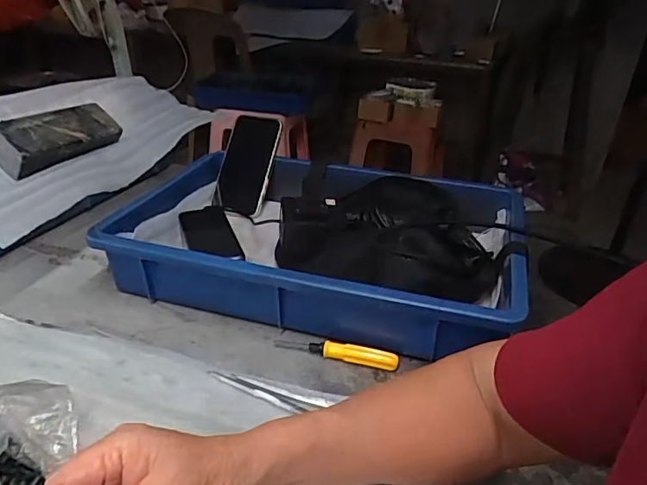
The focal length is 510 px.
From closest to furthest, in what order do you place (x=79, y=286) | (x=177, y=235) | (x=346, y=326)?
(x=346, y=326) → (x=79, y=286) → (x=177, y=235)

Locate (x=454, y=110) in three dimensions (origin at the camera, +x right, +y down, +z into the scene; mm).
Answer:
(466, -470, 1801)

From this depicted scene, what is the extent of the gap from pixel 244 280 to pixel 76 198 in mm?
248

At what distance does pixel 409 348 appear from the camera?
0.466m

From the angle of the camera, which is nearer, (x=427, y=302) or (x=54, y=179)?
(x=427, y=302)

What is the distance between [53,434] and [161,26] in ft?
6.867

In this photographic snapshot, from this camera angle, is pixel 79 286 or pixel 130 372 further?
pixel 79 286

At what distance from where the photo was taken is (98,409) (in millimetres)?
400

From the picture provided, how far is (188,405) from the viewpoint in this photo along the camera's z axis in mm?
409

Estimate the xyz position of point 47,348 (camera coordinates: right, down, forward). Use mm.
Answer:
(-247, 95, 455)

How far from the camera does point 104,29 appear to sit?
1.987m

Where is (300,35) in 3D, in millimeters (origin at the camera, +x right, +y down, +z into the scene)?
(-91, -810, 1988)

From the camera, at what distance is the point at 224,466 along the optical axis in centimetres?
27.8

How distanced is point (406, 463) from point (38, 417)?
10.25 inches

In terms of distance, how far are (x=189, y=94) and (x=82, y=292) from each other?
178.4 centimetres

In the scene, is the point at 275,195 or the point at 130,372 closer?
the point at 130,372

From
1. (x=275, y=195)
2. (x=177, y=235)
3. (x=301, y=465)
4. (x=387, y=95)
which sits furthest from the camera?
(x=387, y=95)

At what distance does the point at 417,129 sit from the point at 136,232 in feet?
4.365

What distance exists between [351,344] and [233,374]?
0.110 m

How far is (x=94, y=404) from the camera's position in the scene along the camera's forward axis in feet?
1.320

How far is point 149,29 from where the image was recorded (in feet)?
6.954

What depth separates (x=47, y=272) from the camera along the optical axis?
588 mm

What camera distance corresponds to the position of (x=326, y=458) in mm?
312
